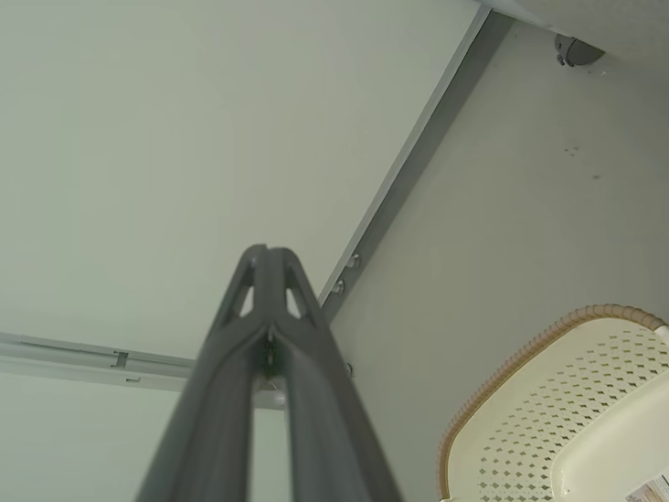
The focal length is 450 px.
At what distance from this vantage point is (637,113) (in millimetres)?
566

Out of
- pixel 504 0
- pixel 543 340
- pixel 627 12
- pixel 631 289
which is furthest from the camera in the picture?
pixel 504 0

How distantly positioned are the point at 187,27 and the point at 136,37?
8.0 cm

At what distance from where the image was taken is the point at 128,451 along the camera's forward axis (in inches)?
33.63

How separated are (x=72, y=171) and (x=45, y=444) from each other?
20.53 inches

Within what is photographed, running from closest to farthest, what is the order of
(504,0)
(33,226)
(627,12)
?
(627,12), (504,0), (33,226)

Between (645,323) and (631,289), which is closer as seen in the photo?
(645,323)

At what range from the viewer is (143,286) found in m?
0.928

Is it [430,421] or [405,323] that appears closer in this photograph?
[430,421]

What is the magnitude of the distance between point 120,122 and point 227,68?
0.670ft

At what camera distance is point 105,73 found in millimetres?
644

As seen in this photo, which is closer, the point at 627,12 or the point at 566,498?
the point at 627,12

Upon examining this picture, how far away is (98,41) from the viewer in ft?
2.011

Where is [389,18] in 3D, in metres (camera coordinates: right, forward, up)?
(0.086, 0.702, 0.362)

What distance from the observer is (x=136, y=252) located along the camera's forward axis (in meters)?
0.870

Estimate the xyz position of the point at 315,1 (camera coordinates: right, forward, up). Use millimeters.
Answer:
(-26, 658, 376)

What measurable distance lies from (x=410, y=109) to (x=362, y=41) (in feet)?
0.506

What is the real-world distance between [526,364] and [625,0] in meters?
0.319

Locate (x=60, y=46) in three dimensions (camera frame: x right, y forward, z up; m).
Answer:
(-0.411, 0.602, 0.311)

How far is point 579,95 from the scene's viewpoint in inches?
25.03

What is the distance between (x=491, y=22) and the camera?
2.610 ft

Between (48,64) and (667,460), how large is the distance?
0.896 m

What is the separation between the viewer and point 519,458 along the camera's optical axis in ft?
1.792
